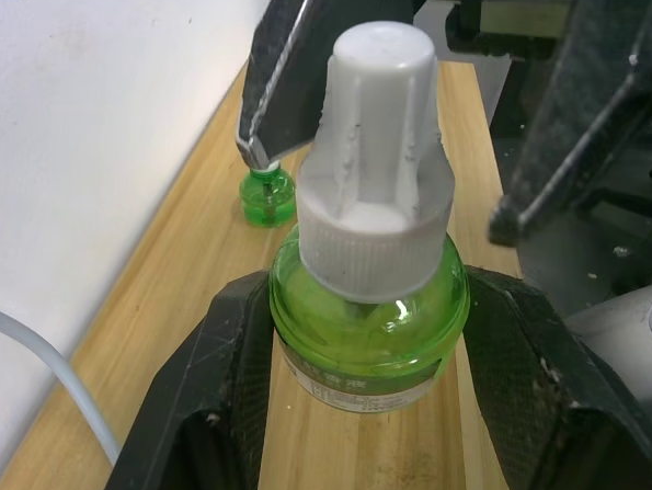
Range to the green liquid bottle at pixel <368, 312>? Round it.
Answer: It's about 7 centimeters away.
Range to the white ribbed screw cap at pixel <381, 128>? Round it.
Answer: It's about 6 centimeters away.
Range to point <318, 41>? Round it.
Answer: It's about 7 centimeters away.
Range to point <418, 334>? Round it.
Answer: It's about 7 centimeters away.
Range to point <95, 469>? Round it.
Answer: It's about 22 centimeters away.
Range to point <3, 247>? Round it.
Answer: It's about 22 centimeters away.
